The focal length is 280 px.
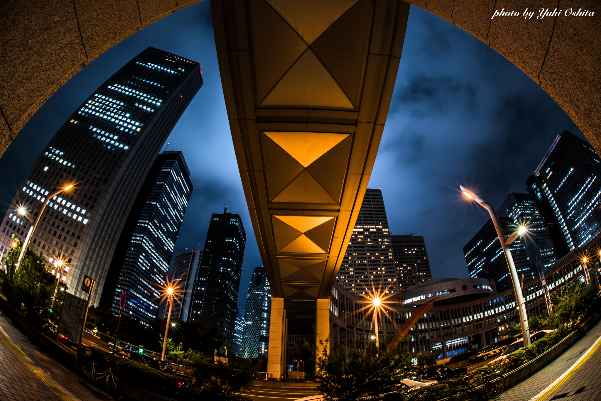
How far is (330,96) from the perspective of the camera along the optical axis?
8.14 metres

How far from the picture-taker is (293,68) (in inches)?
297

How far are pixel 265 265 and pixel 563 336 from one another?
695 inches

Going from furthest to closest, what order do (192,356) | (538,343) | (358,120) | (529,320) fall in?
(529,320) > (538,343) > (192,356) > (358,120)

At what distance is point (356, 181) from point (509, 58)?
25.5ft

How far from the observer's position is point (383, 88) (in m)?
7.66

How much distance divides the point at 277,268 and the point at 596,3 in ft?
66.6

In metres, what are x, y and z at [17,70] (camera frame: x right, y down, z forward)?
(-3.02, -1.38, 2.94)

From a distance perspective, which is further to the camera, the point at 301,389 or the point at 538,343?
the point at 301,389

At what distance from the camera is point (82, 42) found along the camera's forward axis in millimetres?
3432

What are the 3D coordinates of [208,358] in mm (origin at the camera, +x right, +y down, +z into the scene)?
(-3551, 6116, 10641)

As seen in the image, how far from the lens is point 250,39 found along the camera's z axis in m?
6.96

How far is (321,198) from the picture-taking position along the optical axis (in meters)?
12.6

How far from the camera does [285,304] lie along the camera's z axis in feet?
93.9

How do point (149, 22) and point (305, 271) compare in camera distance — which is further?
point (305, 271)

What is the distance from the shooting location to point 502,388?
9570mm

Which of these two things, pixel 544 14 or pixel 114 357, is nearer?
pixel 544 14

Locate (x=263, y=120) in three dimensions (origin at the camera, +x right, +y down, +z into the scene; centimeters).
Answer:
(-118, -259, 894)

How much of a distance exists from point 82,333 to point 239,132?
30.1 feet

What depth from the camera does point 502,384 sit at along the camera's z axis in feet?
31.2

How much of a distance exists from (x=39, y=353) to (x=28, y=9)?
45.1ft

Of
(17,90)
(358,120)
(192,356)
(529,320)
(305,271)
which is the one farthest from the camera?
(529,320)

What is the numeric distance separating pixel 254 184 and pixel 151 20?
8.10 m
